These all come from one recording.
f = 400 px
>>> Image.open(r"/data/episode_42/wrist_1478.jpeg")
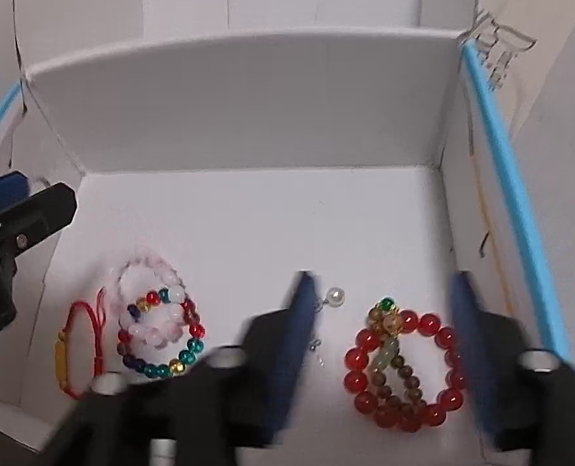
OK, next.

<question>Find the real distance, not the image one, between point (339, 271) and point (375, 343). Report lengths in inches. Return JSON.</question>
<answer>{"result_in": 2.2}</answer>
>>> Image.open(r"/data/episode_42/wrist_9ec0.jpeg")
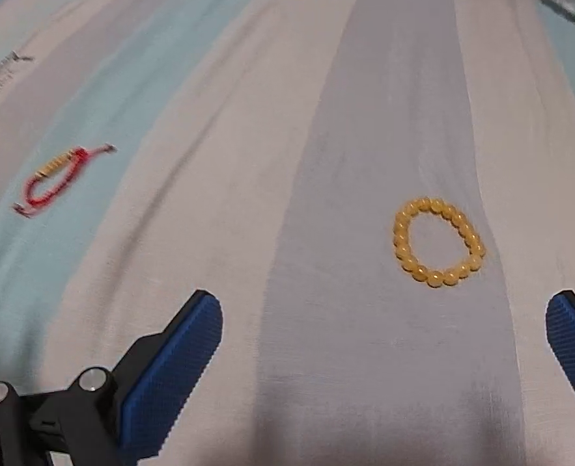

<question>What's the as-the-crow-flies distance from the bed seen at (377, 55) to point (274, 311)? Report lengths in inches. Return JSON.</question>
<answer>{"result_in": 12.2}</answer>
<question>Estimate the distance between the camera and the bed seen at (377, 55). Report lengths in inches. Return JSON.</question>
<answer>{"result_in": 15.9}</answer>
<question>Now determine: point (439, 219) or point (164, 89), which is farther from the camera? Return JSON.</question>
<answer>{"result": "point (164, 89)"}</answer>
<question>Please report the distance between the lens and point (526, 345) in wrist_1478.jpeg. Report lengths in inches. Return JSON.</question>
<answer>{"result_in": 3.1}</answer>
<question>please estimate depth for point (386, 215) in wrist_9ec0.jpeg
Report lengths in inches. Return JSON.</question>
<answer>{"result_in": 10.7}</answer>
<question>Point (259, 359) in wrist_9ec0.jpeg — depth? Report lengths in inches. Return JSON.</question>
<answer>{"result_in": 8.8}</answer>
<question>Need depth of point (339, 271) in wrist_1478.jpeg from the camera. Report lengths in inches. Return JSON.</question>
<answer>{"result_in": 10.4}</answer>
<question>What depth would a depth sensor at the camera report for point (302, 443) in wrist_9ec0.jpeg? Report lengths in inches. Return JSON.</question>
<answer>{"result_in": 7.7}</answer>
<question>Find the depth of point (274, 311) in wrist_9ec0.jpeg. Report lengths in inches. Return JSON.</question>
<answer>{"result_in": 9.4}</answer>
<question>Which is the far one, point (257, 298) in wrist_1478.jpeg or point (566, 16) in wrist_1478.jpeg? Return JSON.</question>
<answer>{"result": "point (566, 16) in wrist_1478.jpeg"}</answer>
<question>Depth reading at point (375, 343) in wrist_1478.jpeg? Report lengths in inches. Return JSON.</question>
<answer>{"result_in": 9.0}</answer>
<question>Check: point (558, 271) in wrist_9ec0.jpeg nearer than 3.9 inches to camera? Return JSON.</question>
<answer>{"result": false}</answer>
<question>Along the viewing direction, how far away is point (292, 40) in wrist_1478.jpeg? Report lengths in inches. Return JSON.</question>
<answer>{"result_in": 8.6}</answer>
